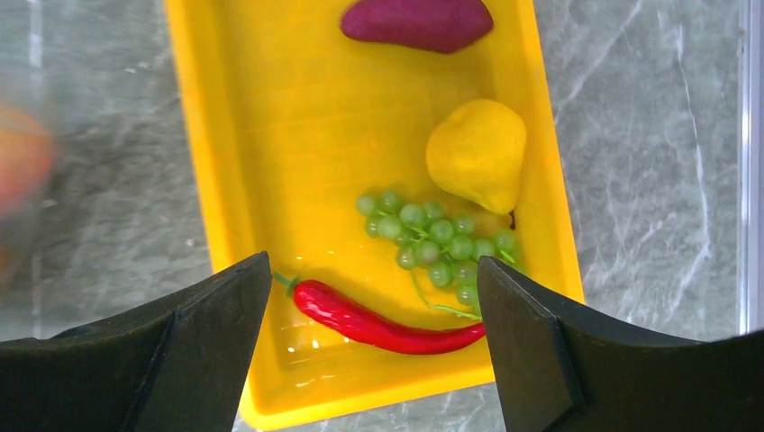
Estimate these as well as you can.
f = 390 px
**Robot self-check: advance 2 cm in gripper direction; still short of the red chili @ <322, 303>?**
yes

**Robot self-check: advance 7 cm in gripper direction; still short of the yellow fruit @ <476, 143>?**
yes

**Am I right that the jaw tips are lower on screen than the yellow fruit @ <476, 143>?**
yes

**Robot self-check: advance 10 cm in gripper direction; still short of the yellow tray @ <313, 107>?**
yes

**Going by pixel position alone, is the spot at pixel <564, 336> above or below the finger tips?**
below

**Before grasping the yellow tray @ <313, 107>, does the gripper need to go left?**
yes

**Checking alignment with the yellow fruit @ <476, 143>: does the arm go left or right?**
right

